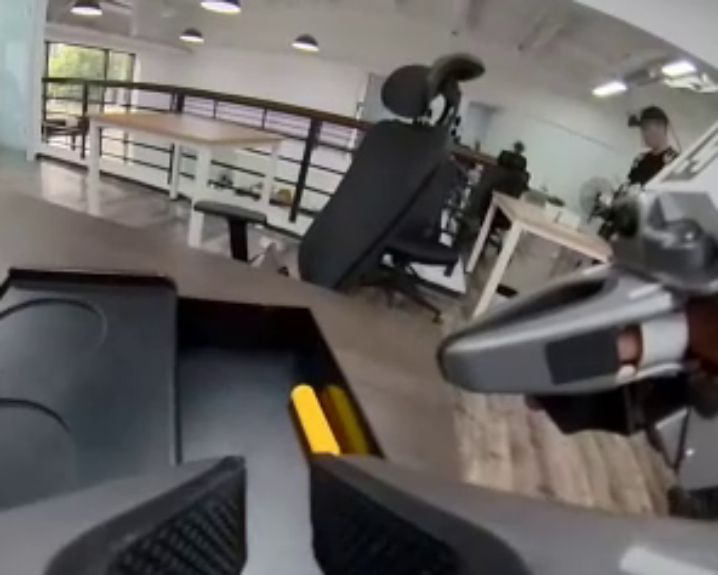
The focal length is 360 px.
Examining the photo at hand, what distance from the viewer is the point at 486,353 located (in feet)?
0.54

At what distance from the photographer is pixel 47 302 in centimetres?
19.6

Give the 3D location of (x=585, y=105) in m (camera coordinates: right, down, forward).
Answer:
(2.892, -2.180, 4.106)

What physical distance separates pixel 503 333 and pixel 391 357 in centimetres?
24.8

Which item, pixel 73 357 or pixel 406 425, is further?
pixel 406 425

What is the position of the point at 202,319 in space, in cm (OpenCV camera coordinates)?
(-13.2, 2.8, 29.0)

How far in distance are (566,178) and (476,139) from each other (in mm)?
1272

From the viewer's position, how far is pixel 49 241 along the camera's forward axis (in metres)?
0.38

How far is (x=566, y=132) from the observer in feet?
14.05

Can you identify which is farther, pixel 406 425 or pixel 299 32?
pixel 299 32

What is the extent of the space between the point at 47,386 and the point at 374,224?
2.149 feet

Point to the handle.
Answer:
[316,416]

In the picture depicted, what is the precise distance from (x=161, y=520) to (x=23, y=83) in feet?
16.25

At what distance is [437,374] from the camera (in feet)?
1.31

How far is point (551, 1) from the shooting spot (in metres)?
1.90

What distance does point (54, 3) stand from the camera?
285.6cm

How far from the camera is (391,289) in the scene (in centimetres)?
232.5

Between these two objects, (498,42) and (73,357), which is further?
(498,42)
